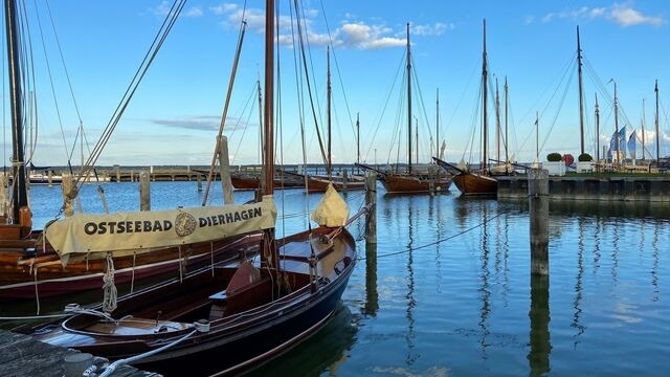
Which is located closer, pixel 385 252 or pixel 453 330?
pixel 453 330

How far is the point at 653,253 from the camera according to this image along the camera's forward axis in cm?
1812

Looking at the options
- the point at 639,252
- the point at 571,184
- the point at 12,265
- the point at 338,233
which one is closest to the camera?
the point at 12,265

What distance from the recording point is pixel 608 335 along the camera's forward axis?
1009 centimetres

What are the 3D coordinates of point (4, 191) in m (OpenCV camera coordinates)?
(-14.24, 0.11, 23.53)

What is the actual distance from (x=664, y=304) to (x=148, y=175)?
20317mm

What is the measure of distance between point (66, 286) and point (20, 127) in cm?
557

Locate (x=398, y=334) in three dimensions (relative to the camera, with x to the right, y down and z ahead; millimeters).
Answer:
(1222, 2819, 10531)

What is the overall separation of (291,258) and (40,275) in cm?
636

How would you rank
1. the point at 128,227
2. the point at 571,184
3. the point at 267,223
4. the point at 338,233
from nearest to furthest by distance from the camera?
1. the point at 128,227
2. the point at 267,223
3. the point at 338,233
4. the point at 571,184

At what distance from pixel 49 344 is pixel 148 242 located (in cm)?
200

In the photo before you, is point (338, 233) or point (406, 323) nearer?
point (406, 323)

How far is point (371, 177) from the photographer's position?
790 inches

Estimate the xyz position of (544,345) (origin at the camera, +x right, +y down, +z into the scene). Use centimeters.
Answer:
(375, 280, 976)

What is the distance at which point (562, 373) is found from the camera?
28.0 ft

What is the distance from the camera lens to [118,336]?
22.7ft

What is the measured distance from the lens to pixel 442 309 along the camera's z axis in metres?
12.1

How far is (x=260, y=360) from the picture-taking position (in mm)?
8531

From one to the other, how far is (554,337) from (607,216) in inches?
926

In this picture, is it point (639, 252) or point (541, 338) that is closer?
point (541, 338)

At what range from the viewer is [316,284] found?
981 cm

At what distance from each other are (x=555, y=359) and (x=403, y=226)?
1882 centimetres

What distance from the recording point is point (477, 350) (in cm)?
949
